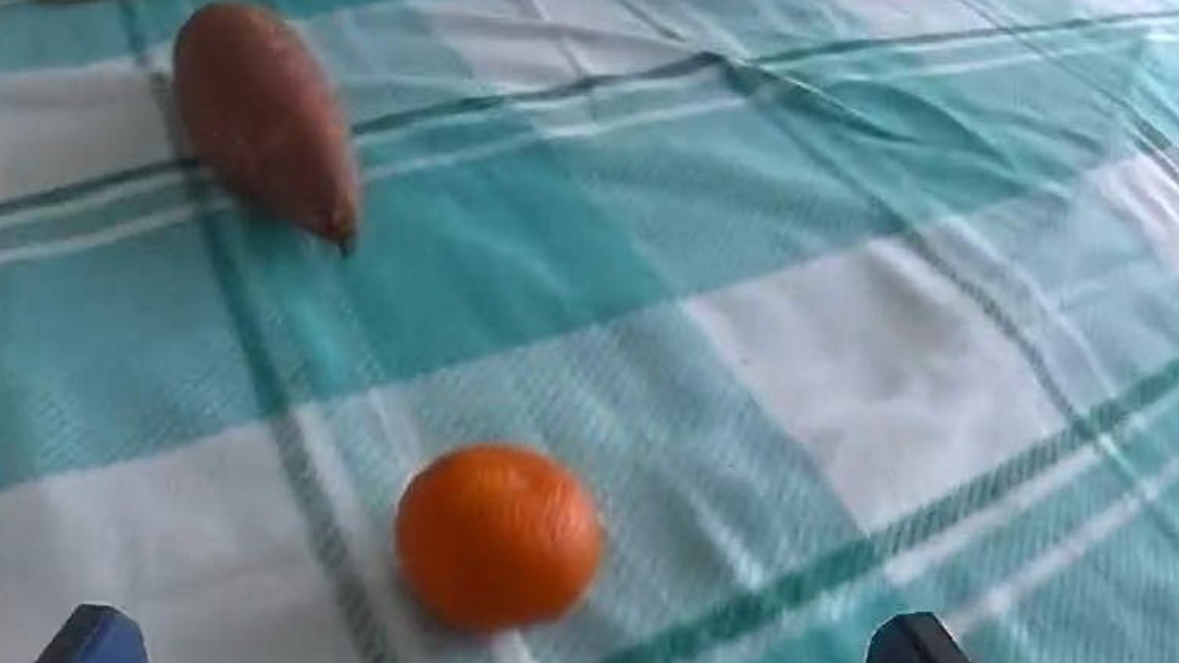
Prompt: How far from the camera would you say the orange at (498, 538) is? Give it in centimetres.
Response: 15.3 centimetres

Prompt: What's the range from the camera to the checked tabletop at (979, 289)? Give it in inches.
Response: 9.4 inches

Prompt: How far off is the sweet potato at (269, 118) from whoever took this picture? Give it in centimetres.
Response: 22.6 centimetres

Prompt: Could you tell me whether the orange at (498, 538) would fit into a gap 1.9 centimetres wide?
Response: no

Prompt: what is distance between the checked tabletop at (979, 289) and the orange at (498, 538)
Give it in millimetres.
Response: 163 millimetres

